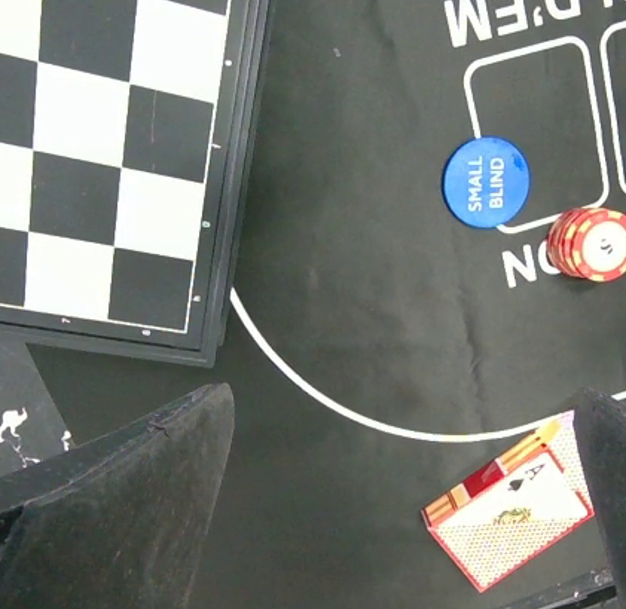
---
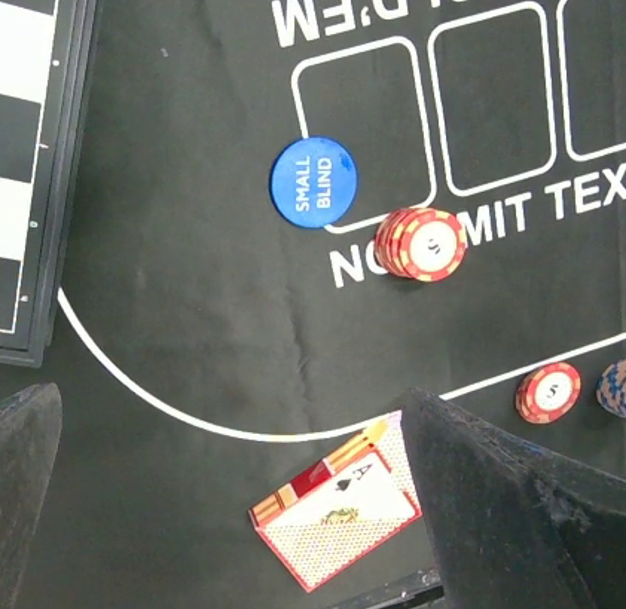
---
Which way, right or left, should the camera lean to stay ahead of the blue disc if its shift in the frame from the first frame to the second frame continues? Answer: Left
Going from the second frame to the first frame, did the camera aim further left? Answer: Yes
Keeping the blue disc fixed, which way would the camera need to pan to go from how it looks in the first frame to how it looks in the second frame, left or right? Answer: Right
